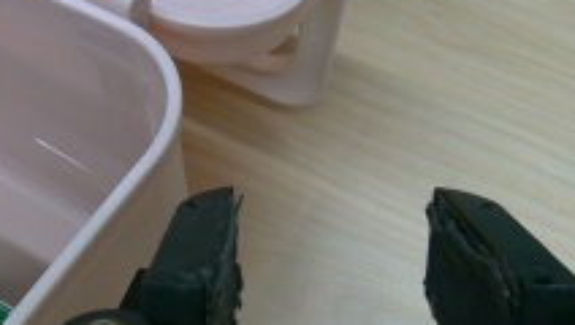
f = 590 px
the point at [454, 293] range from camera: 9 cm
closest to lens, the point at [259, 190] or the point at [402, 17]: the point at [259, 190]
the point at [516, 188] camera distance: 27 cm
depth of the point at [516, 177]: 27 cm
